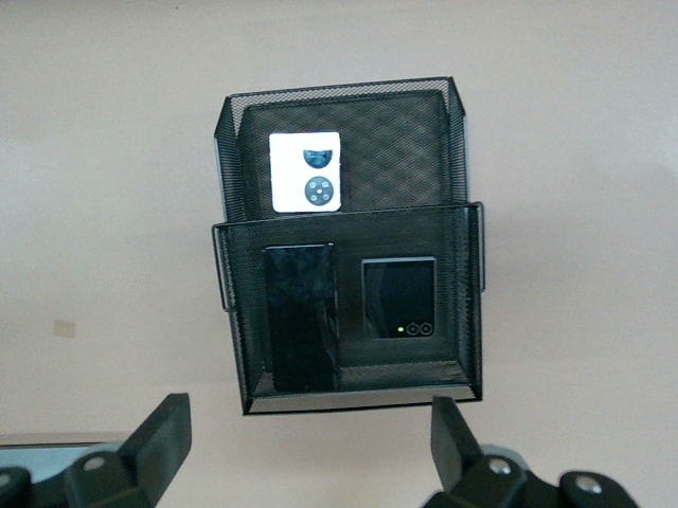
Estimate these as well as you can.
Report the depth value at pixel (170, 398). Maybe 14.6 centimeters.
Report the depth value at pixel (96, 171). Maybe 53.1 centimeters.
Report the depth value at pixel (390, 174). Maybe 52.3 centimeters.
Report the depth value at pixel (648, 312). Maybe 55.1 centimeters.
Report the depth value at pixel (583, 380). Maybe 57.0 centimeters.
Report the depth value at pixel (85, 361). Maybe 57.8 centimeters.
